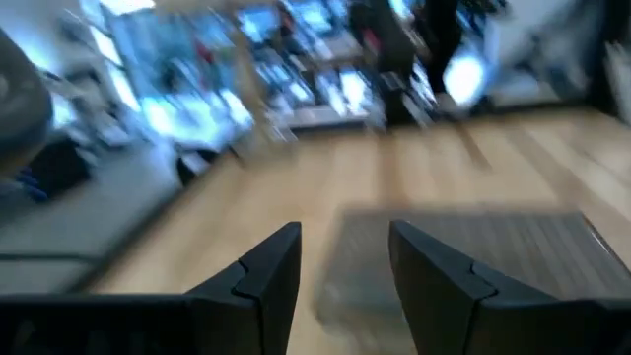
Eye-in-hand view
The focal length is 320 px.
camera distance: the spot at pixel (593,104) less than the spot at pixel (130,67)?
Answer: yes
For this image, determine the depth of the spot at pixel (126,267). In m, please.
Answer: 0.39
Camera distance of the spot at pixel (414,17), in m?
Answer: 0.65
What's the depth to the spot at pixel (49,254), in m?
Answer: 2.02
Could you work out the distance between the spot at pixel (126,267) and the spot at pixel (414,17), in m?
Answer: 0.67
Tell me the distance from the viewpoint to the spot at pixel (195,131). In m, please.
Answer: 3.86
